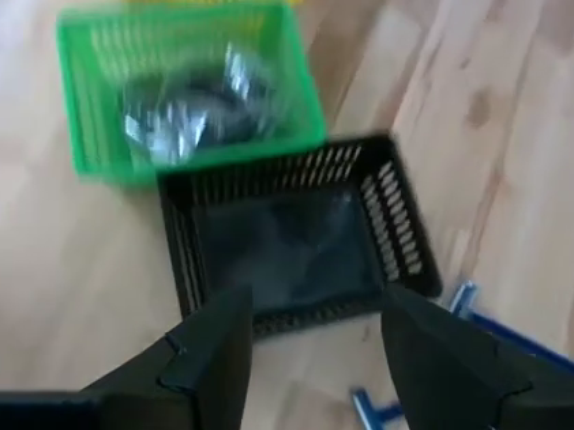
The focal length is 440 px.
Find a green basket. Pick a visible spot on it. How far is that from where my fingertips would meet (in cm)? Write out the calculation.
Where the fingertips would meet: pixel (318, 310), depth ≈ 11.0 cm
Green basket: pixel (127, 40), depth ≈ 29.5 cm
Forward = object depth − fingertip depth = 29.5 − 11.0 = 18.5 cm
Right of the fingertips ≈ -11.1 cm
Down from the fingertips ≈ -14.9 cm
Distance = √(forward² + right² + down²) = √(18.5² + (-11.1)² + (-14.9)²) = 26.2 cm
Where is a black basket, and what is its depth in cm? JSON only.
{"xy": [293, 226], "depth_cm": 31.9}
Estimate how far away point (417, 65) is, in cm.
37.5
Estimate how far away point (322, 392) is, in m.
0.29
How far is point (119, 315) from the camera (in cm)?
28.5
